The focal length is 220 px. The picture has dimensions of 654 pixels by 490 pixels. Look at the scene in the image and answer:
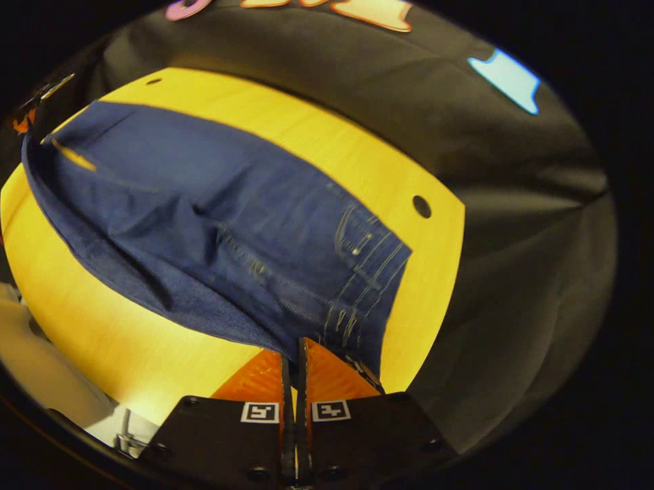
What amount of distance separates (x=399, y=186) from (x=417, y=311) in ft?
0.847

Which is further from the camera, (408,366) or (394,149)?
(394,149)

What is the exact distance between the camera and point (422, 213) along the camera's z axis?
39.4cm

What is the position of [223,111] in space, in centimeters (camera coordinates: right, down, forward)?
(-18.1, -29.3, 30.7)

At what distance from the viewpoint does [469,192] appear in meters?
0.437

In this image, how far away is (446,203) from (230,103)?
0.521m

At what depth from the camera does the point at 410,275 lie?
1.115 feet

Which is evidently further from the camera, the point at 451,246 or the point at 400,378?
the point at 451,246

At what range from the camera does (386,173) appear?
0.391m

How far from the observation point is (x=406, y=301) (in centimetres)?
32.5

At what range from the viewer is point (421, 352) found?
1.036 ft

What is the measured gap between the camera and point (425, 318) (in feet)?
1.099

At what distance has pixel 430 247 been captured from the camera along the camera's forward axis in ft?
1.242

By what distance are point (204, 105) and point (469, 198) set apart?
2.073ft

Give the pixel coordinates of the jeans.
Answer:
(197,197)

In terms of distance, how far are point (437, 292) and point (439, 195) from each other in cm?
24.1

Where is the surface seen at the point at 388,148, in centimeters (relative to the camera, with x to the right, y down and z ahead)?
(14.2, -23.7, 42.5)

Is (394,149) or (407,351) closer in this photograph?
(407,351)
